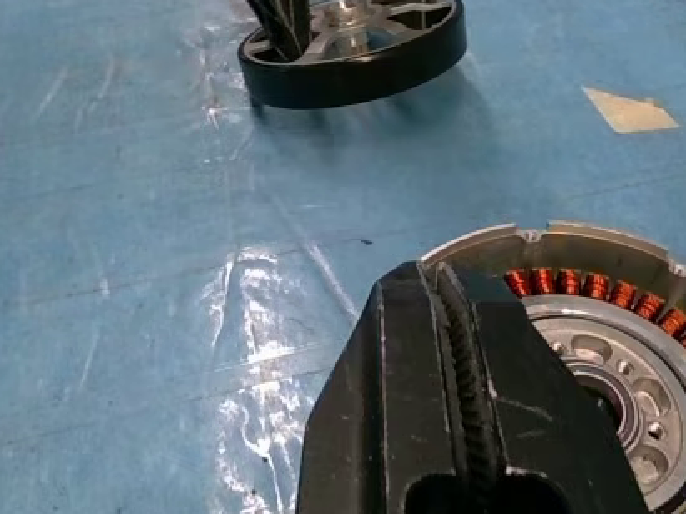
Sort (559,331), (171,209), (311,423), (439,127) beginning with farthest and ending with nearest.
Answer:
(439,127)
(171,209)
(559,331)
(311,423)

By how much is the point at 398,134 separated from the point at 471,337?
0.532ft

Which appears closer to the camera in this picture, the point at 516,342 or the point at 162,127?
the point at 516,342

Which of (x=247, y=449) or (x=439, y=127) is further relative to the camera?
(x=439, y=127)

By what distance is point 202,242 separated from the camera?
19.9 centimetres

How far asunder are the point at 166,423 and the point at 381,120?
0.128 metres

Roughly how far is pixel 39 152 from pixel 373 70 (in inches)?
4.71

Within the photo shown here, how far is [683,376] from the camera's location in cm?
13.5

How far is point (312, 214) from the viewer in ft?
0.673

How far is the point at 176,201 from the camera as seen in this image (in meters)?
0.210

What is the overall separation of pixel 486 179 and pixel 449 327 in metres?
0.142

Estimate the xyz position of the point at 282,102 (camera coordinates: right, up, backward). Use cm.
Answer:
(-1.9, 5.0, -21.1)

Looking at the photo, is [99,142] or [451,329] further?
[99,142]

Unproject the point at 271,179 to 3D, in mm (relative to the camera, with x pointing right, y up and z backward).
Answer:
(-23, 25, -215)

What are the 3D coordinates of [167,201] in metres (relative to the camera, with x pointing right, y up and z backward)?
(-0.056, 0.018, -0.210)

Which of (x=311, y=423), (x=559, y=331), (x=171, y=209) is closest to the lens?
(x=311, y=423)

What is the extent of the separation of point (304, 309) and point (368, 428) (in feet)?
0.384

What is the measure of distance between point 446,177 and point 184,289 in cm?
9.1

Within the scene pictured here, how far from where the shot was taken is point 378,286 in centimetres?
8.7

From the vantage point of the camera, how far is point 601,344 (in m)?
0.140

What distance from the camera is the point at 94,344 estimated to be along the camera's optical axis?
0.581 ft

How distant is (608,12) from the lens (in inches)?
11.11

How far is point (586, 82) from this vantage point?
249mm
